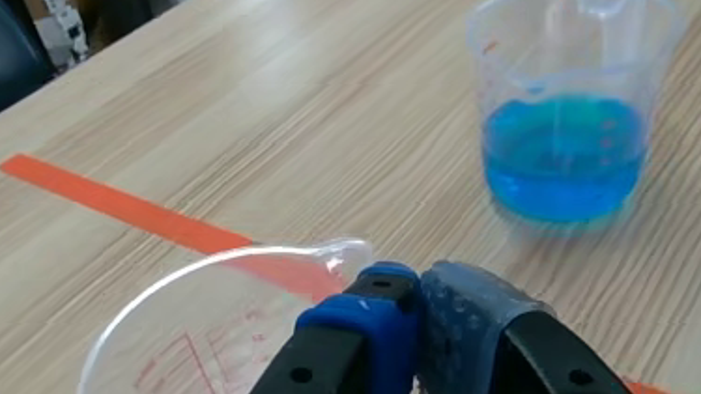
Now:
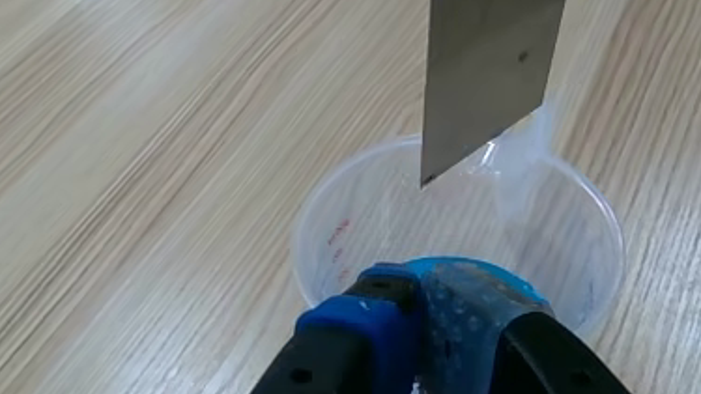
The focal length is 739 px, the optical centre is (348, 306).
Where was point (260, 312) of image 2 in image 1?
[422, 146]
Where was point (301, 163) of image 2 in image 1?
[456, 67]
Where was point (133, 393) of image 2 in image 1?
[329, 186]
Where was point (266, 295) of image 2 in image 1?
[426, 137]
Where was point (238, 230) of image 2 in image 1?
[407, 103]
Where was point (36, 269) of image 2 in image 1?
[260, 124]
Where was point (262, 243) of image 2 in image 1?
[425, 110]
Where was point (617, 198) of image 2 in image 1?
out of view
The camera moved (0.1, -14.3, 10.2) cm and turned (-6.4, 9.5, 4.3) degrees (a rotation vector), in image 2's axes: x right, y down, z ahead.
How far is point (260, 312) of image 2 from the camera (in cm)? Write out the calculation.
Match in image 1: (422, 146)
Lens distortion: small
Without the rotation = (422, 146) rotated by (6.4, -9.5, -4.3) degrees = (284, 57)
Parallax in y = 57 − 312 = -255 px
Pixels from centre = 57 − 306 = -249 px
Depth = (focal length × move down − pixels from centre × move ahead) / parallax = (739 × (-14.3) − (-249) × 10.2) / (-255) = (-10567.7 − (-2539.8)) / (-255) = -8027.9 / (-255) = 31.5 cm
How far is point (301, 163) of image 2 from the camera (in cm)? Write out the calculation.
Match in image 1: (456, 67)
Lens distortion: small
Without the rotation = (456, 67) rotated by (6.4, -9.5, -4.3) degrees = (313, -29)
Parallax in y = -29 − 163 = -192 px
Pixels from centre = -29 − 306 = -335 px
Depth = (focal length × move down − pixels from centre × move ahead) / parallax = (739 × (-14.3) − (-335) × 10.2) / (-192) = (-10567.7 − (-3417)) / (-192) = -7150.7 / (-192) = 37.2 cm
